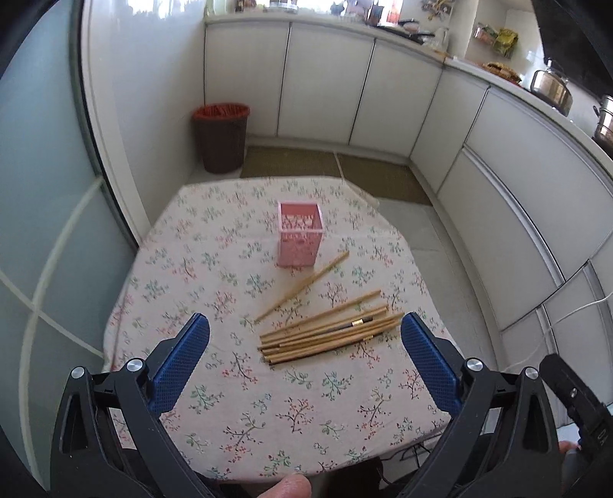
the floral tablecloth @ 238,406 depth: 11.1 inches
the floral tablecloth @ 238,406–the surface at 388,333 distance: 11.2 inches
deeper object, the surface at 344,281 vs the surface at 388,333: the surface at 344,281
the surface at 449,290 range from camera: 31.7 inches
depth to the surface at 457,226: 35.7 inches
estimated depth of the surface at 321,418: 11.4 inches
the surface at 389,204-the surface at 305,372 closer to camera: the surface at 305,372
